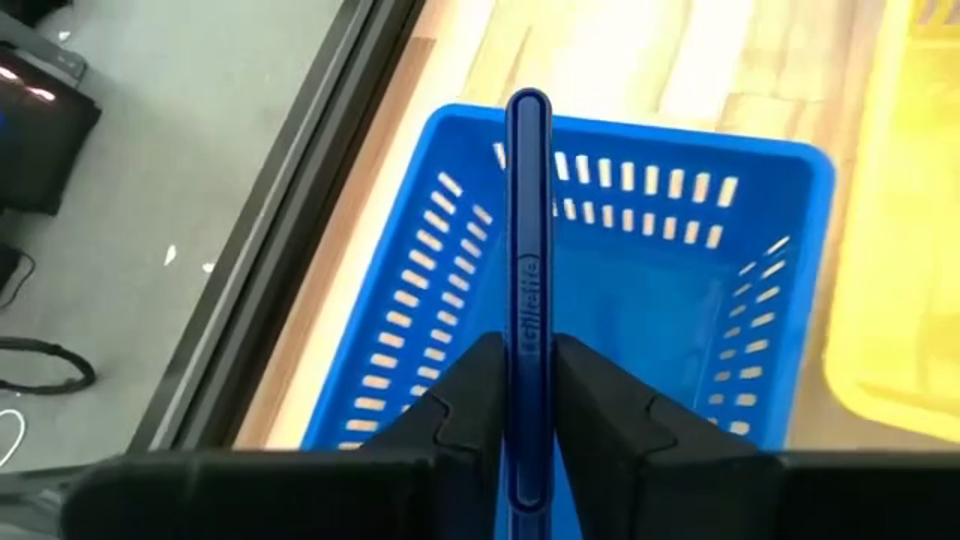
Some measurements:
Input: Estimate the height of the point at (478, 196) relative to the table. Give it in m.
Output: 0.026
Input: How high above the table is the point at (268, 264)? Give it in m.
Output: 0.016
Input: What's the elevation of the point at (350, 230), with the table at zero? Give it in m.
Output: 0.000
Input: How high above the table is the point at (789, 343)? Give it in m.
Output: 0.056
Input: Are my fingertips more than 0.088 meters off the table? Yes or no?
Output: no
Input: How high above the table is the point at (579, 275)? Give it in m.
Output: 0.000
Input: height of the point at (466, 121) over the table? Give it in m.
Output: 0.056
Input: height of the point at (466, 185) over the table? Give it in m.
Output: 0.034
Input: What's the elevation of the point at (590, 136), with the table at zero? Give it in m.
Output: 0.055
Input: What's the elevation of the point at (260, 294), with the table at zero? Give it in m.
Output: 0.016
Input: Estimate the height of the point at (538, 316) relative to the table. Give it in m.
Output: 0.088
